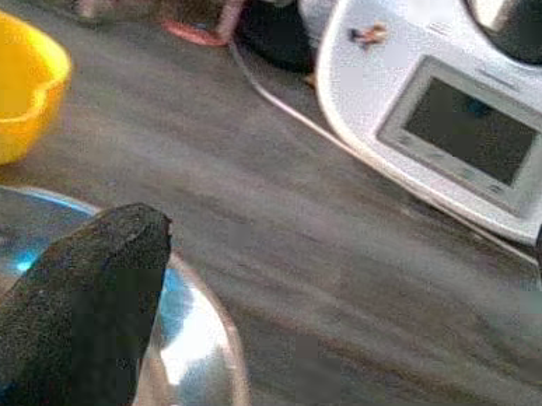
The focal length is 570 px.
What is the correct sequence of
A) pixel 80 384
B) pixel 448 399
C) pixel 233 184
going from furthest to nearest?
pixel 233 184, pixel 448 399, pixel 80 384

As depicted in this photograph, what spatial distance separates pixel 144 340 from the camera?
3.66 inches

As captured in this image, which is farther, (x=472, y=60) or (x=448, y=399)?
(x=472, y=60)

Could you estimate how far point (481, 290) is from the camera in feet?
1.164

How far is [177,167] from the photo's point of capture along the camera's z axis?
0.337m

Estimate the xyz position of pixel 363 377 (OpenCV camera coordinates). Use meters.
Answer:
(0.041, 0.076, 0.247)

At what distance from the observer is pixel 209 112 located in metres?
0.424

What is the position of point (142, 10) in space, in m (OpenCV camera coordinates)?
(-0.120, -0.181, 0.534)

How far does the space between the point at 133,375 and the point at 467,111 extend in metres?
0.384

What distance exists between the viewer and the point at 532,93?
422 mm

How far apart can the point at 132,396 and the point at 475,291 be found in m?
0.302

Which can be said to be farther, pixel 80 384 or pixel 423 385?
pixel 423 385

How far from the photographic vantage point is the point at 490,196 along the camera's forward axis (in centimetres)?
39.9

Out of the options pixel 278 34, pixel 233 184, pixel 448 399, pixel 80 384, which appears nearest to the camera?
pixel 80 384

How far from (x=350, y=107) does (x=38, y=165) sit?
230 millimetres

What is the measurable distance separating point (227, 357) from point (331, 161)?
0.272 meters

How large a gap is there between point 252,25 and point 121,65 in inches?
7.83

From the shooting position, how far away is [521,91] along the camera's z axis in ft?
1.387

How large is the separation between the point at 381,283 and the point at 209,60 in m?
0.296

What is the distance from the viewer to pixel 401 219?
399 mm

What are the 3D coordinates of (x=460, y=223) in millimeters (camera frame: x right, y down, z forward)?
(145, 15, 427)

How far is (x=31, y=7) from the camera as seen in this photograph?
18.23 inches
